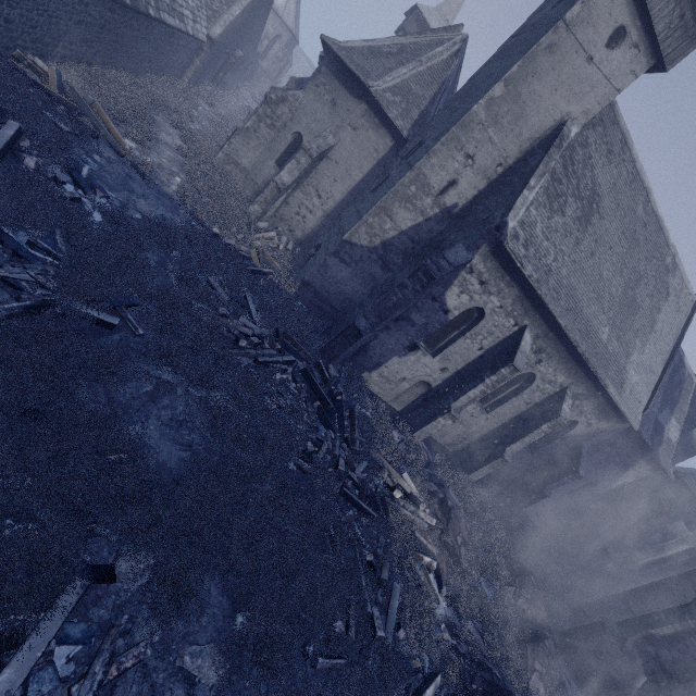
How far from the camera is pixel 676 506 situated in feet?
62.3

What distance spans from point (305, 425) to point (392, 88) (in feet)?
45.4

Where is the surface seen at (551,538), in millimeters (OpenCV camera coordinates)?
(12305, 11517, 21000)

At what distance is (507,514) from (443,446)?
4.52 m

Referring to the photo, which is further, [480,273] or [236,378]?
[480,273]

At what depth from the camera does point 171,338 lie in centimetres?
788

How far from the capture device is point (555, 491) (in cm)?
2061

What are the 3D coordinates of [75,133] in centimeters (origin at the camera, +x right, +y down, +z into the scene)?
(-767, -605, 980)

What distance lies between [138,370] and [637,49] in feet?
53.8

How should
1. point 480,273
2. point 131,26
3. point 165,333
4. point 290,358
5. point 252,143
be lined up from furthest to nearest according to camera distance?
point 252,143
point 131,26
point 480,273
point 290,358
point 165,333

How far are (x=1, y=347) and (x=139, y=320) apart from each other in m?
2.68

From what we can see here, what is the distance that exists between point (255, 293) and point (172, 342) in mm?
4668

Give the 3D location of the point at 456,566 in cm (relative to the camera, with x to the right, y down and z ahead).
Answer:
(335, 674, 1076)

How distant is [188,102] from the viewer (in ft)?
61.6

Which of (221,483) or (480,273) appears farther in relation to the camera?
(480,273)

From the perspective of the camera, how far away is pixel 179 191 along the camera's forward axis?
12.0 metres

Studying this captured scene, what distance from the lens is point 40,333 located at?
5.53 meters

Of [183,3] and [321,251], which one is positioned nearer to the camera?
[321,251]

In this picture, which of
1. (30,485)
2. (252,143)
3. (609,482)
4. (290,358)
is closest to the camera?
(30,485)

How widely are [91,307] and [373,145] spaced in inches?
516

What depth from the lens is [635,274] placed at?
1488 centimetres

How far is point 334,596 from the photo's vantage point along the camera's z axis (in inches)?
261

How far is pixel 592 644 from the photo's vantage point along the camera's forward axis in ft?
37.9
